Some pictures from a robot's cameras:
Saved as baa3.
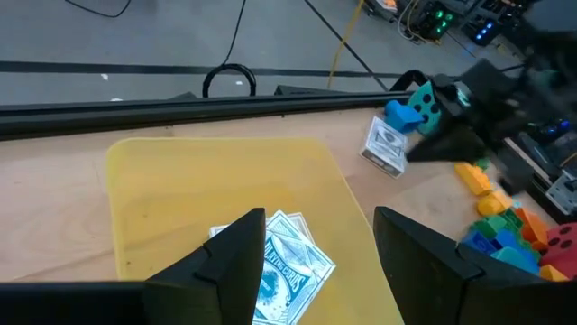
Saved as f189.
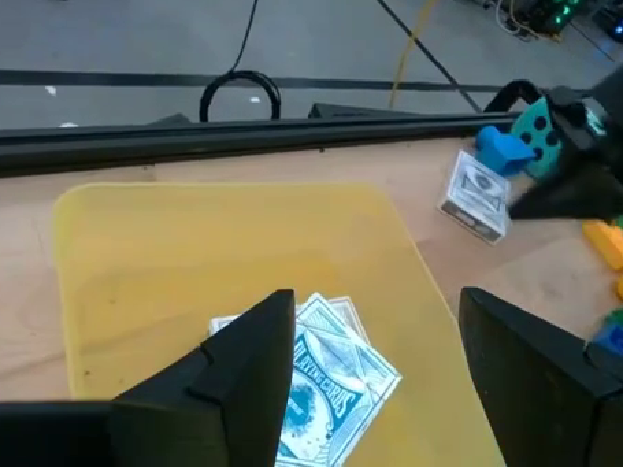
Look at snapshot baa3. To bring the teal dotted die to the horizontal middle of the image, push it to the left.
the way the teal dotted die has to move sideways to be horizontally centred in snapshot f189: left.
